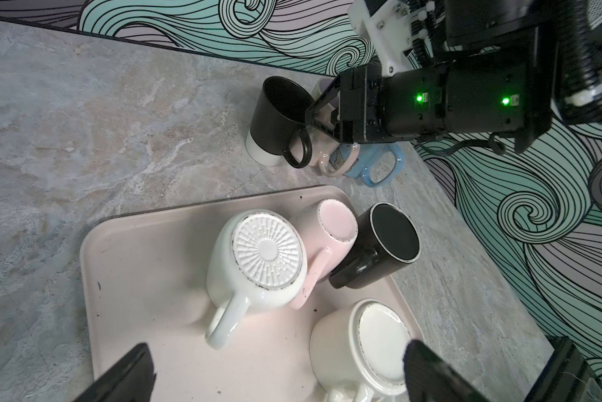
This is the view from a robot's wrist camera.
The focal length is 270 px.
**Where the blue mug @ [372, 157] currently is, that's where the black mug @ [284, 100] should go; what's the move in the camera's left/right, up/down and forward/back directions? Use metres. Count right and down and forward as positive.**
0.155, 0.077, 0.046

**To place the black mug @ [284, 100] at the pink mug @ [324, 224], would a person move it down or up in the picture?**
down

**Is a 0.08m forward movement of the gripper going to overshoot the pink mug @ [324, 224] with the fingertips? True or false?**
False

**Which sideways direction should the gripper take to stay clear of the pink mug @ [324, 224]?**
left

